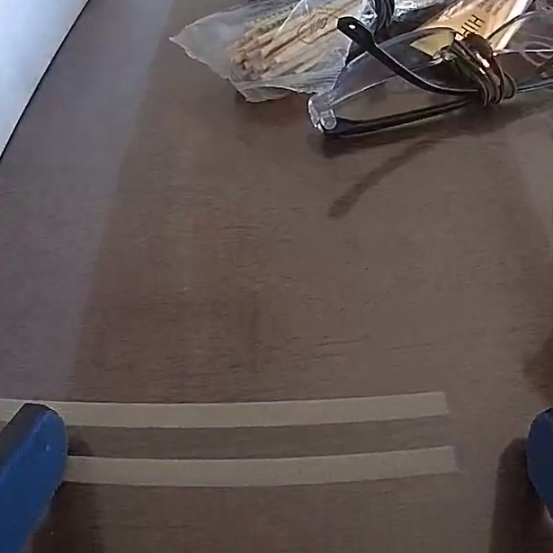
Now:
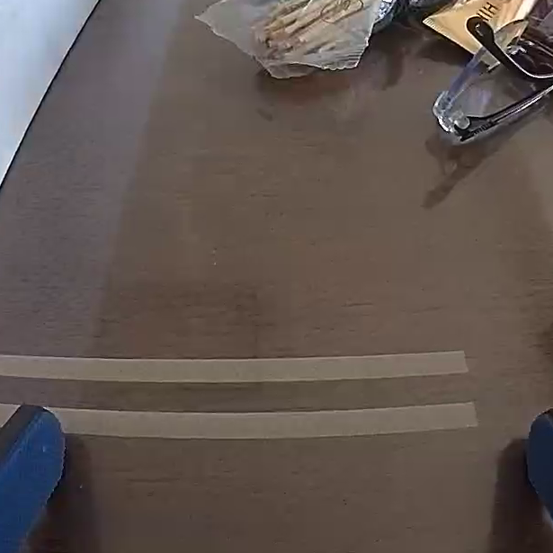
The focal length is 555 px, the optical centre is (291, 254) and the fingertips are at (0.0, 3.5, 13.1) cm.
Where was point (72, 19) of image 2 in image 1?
[45, 43]
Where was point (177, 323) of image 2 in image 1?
[154, 363]
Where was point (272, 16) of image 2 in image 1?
[247, 36]
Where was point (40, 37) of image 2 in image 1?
[10, 64]
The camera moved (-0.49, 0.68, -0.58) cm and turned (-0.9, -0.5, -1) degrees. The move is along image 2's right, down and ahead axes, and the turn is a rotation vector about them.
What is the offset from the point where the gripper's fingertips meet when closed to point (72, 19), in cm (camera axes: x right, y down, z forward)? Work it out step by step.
In image 1: (45, 43)
Lens distortion: too large to triangulate
Depth by eye ≈ 20.9 cm
Right of the camera ≈ -9.4 cm
Down from the camera ≈ -10.1 cm
Offset = (right, down, depth) - fingertips = (-9.4, -10.1, 20.9) - (0.0, 3.5, 13.1) = (-9.4, -13.6, 7.8) cm
Is that point where the fingertips would close? no
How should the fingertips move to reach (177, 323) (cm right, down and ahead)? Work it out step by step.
In image 1: (154, 363)
Lens distortion: too large to triangulate
Depth by eye ≈ 13.3 cm
Right of the camera = (x - centre x) · depth / focal length = (177 - 291) · 13.3 / 555 = -2.7 cm
Down from the camera = (y - centre y) · depth / focal length = (323 - 254) · 13.3 / 555 = 1.7 cm
Offset = (right, down, depth) - fingertips = (-2.7, 1.7, 13.3) - (0.0, 3.5, 13.1) = (-2.7, -1.8, 0.2) cm
Is that point where the fingertips would close? maybe
